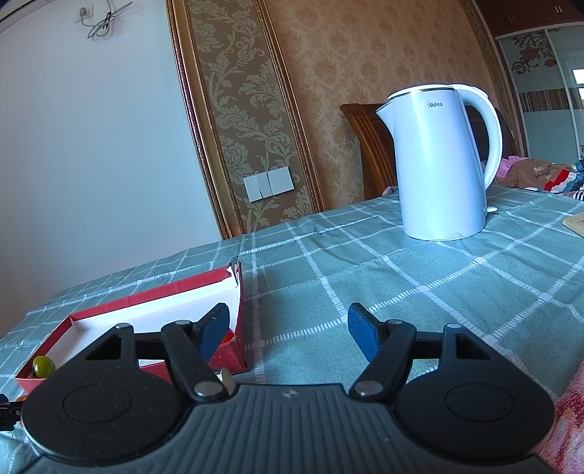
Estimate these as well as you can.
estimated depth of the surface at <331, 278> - 347mm
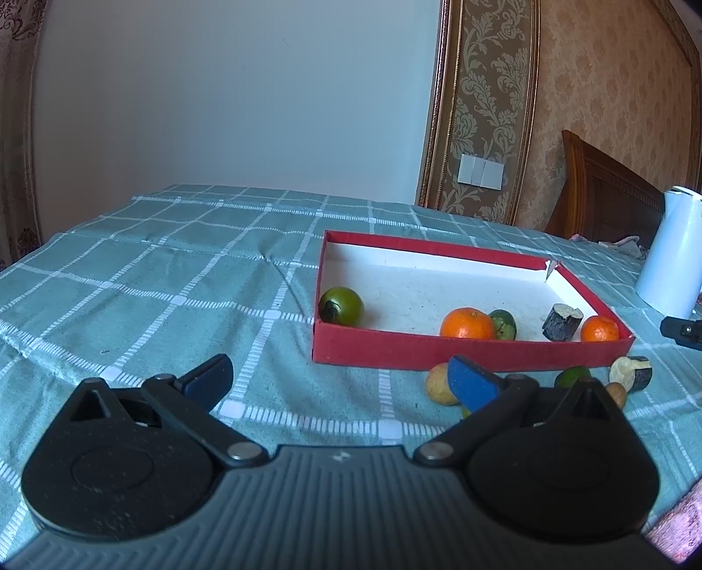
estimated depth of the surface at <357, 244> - 374mm
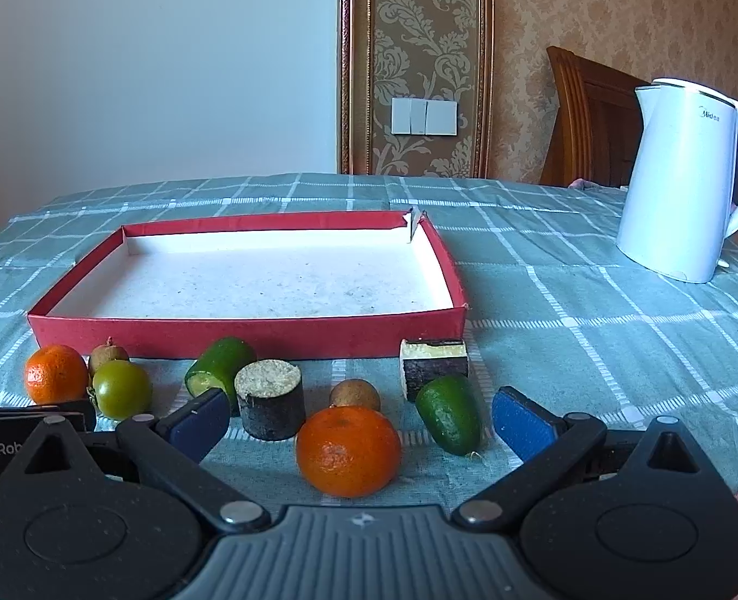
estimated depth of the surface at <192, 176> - 884mm
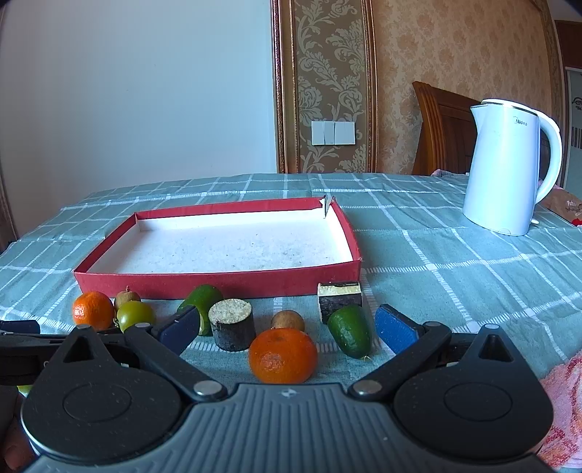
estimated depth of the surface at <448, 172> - 1002mm
